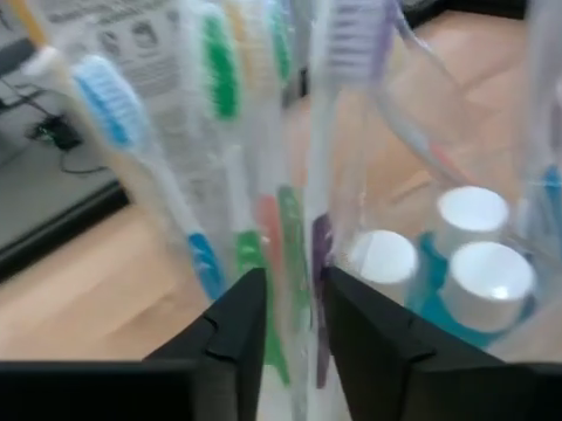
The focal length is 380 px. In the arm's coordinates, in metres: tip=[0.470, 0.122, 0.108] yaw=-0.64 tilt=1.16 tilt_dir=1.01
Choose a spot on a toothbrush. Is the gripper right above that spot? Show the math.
Toothbrush: pixel (226, 59)
Spot straight below the gripper: (320, 415)
Gap right in the picture ~ -0.010 m
Gap up in the picture ~ 0.036 m
Picture right, in the arm's axes = (cos(yaw), sin(yaw)) = (cos(-0.64), sin(-0.64)) = (0.802, -0.597)
Picture up, in the arm's axes = (-sin(yaw), cos(yaw)) = (0.597, 0.802)
Move = gap right * picture right + gap up * picture up = -0.010 * (0.802, -0.597) + 0.036 * (0.597, 0.802) = (0.013, 0.035) m
New position = tip + move = (0.470, 0.122) + (0.013, 0.035) = (0.483, 0.157) m
Distance to move = sqrt(0.013**2 + 0.035**2) = 0.037 m
Lined up (within 0.02 m)? 0.037 >= 0.02, so no
